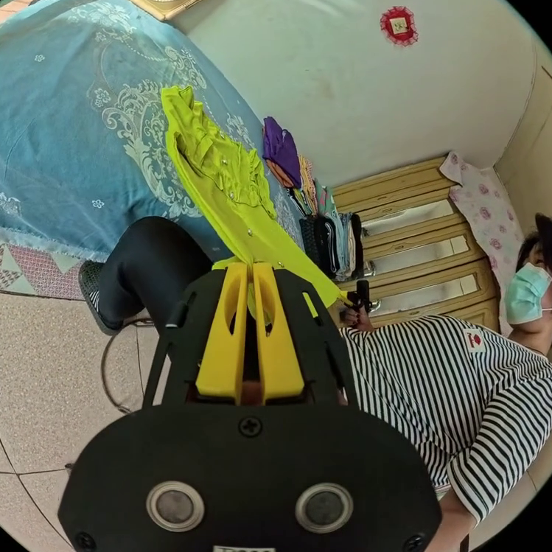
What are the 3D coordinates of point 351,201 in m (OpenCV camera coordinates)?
(0.858, -0.812, 2.152)

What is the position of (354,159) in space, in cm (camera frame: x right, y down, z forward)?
(83.3, -116.4, 185.0)

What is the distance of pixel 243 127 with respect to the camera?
0.921m

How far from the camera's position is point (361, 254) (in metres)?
1.378

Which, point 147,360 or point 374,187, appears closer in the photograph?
point 147,360

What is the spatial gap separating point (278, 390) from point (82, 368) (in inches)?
36.74

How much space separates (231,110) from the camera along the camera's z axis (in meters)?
0.825

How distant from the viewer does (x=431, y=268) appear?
1784mm

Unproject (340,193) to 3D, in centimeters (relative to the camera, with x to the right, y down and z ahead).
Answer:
(74.9, -92.8, 221.5)

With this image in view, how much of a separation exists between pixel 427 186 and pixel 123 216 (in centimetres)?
259.1

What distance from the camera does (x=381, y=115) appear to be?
4.227ft

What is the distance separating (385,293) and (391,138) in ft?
4.938

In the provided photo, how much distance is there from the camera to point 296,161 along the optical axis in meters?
1.280

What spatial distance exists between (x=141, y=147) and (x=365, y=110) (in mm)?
1700

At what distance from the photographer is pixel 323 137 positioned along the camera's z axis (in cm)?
152.9

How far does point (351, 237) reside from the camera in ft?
4.571

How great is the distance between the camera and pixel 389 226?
200.5 centimetres

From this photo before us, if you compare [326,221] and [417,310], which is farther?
[417,310]

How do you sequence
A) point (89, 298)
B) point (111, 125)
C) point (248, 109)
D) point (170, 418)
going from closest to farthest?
point (170, 418), point (111, 125), point (89, 298), point (248, 109)

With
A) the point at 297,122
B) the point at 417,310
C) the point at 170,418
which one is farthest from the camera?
the point at 417,310

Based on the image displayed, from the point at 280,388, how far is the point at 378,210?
2.366 meters

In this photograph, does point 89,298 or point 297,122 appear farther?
point 297,122

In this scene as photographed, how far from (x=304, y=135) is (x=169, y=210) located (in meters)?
1.549
